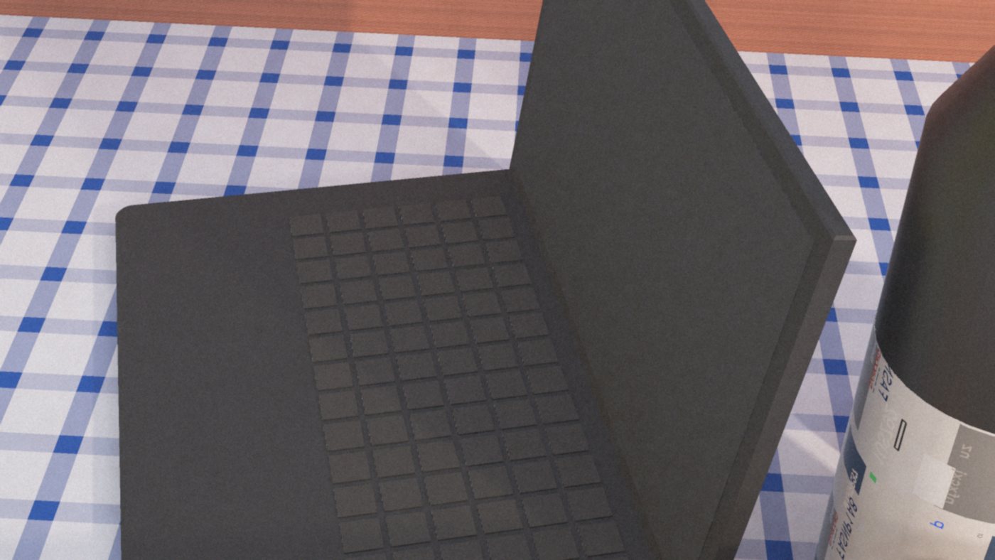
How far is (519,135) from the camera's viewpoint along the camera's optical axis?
0.79 metres

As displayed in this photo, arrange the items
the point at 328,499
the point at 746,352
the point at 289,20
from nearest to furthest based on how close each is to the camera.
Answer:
the point at 746,352 → the point at 328,499 → the point at 289,20

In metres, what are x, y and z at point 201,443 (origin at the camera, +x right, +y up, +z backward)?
(-0.127, -0.070, -0.638)

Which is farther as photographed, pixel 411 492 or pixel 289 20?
pixel 289 20

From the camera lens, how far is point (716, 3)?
909mm

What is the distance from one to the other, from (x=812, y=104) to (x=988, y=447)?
1.493 ft

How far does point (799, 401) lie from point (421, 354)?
6.94 inches

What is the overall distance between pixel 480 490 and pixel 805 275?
0.20m

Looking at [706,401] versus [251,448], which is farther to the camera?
[251,448]

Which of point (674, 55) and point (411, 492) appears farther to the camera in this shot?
point (411, 492)

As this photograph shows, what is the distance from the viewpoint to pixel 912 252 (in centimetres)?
45.2

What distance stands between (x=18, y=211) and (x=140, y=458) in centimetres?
21.2

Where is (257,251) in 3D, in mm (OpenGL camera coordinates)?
(-119, 14, -741)

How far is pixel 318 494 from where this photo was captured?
24.31 inches

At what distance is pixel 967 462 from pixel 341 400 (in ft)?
0.95

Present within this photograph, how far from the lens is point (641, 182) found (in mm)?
607

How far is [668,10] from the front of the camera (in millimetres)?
578

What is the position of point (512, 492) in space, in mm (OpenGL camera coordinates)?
(6, -89, -622)

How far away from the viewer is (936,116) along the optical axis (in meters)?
0.44

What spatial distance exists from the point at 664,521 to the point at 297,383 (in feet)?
0.60

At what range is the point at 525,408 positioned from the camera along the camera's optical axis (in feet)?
2.16

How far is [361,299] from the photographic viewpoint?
0.71 metres

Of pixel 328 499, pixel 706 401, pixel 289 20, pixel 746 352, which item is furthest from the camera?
pixel 289 20
